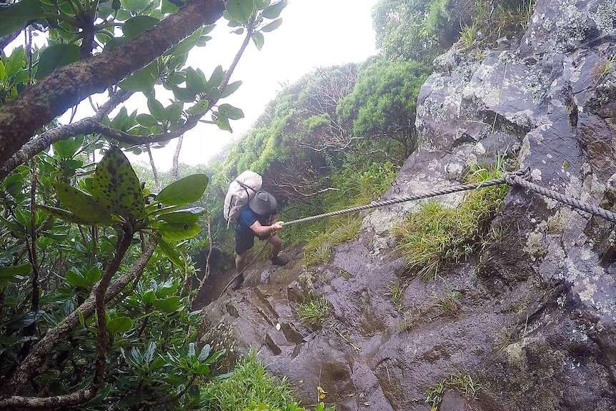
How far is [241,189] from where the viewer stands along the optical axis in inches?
156

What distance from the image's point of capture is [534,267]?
2.21 meters

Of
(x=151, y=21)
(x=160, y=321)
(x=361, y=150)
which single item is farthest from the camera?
(x=361, y=150)

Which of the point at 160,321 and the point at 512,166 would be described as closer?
the point at 160,321

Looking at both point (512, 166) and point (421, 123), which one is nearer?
point (512, 166)

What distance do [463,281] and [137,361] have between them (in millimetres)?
2191

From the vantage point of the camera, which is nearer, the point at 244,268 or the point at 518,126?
the point at 518,126

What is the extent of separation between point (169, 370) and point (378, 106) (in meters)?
3.53

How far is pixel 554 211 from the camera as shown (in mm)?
2229

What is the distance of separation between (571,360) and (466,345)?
0.56 m

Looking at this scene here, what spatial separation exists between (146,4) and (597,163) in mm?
2540

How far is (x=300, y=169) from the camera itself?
189 inches

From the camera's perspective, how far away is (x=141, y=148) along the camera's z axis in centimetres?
142

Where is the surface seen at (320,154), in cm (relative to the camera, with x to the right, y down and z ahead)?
(17, -71, 471)

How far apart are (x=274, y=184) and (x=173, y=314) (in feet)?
11.3

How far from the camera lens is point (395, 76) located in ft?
13.3

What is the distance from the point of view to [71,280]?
107 centimetres

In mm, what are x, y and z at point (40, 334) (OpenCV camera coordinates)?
(-953, 458, 1218)

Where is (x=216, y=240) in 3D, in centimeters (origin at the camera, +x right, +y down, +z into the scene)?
(-152, 58, 571)

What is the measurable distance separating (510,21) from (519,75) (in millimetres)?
780

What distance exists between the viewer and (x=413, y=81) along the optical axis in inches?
159

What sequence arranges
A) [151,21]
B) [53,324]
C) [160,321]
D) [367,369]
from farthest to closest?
[367,369], [160,321], [53,324], [151,21]

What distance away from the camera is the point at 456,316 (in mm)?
2420
